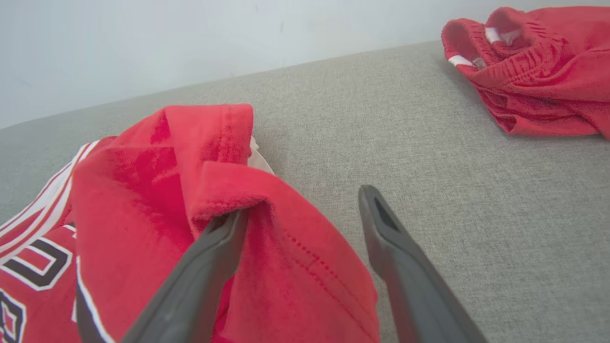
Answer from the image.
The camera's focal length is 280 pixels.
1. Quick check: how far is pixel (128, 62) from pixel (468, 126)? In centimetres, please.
56.4 centimetres
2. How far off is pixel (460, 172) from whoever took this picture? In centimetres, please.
16.9 centimetres
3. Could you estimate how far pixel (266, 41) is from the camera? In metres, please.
0.463 metres
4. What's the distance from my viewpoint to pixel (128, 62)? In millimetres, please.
506 millimetres
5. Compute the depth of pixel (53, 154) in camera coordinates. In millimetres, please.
296 millimetres
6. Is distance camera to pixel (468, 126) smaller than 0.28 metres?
yes
